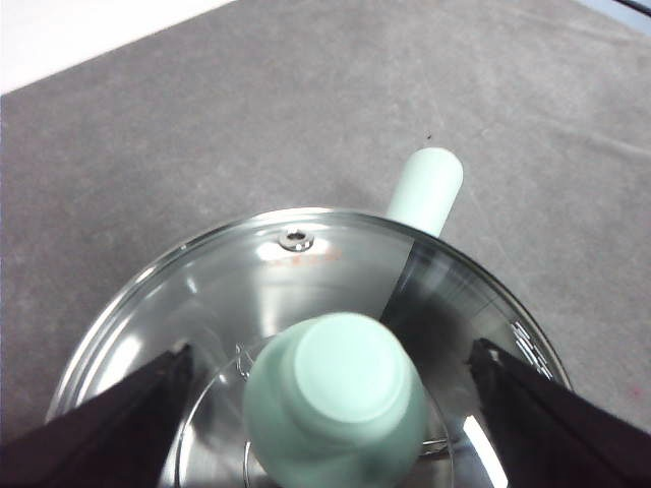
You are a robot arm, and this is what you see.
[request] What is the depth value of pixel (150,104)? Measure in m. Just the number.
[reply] 0.418
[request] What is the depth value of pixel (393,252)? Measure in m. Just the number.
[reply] 0.184
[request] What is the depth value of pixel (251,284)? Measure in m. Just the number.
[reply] 0.174
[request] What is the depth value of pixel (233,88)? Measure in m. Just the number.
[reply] 0.444
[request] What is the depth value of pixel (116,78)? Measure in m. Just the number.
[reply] 0.434
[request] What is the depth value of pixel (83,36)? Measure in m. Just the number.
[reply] 0.431
